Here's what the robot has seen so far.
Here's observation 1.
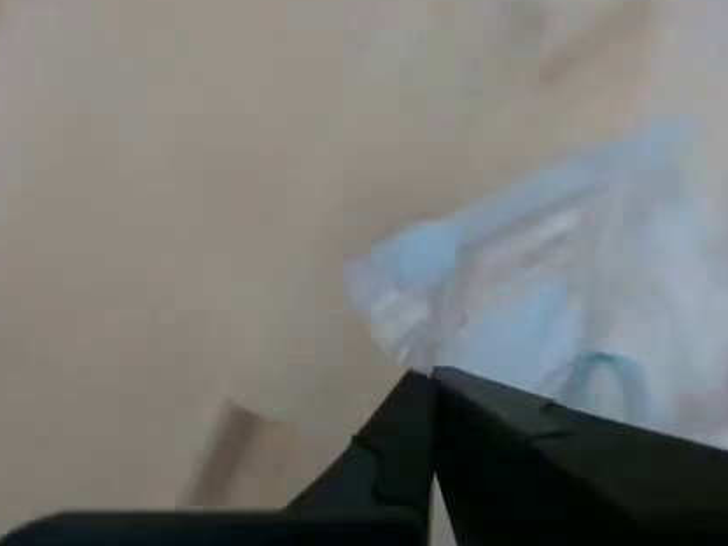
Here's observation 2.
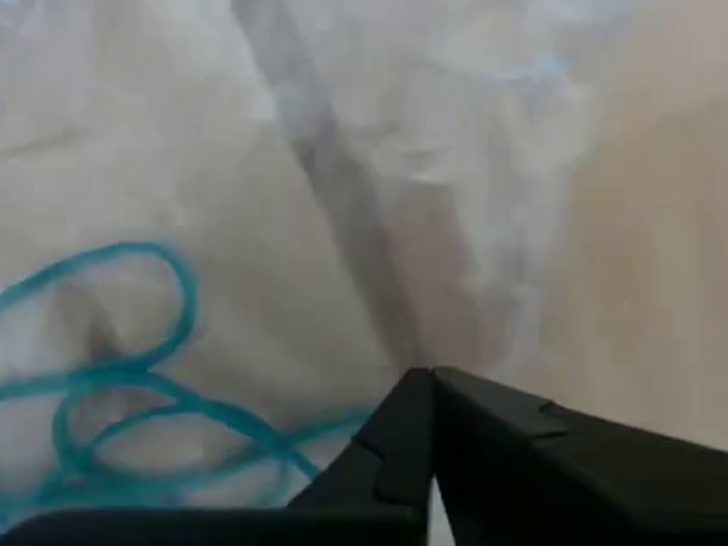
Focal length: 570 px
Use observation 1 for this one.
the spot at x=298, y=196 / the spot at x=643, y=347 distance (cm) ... 11.8
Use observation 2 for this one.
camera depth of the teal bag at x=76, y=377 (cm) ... 11.2
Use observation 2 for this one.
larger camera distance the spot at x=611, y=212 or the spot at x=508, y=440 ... spot at x=611, y=212
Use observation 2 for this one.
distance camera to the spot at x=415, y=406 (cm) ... 8.4
